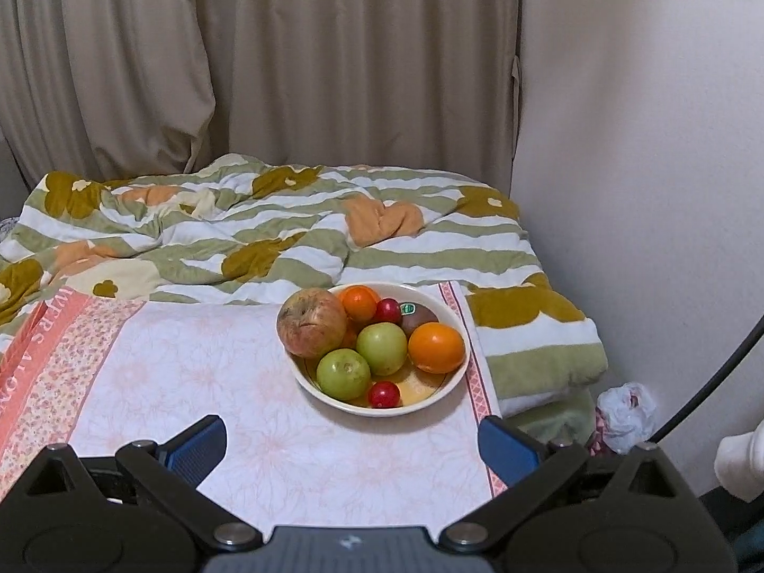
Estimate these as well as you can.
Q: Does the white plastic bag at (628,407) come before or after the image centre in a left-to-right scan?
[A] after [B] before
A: A
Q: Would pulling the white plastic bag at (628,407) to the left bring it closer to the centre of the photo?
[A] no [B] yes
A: B
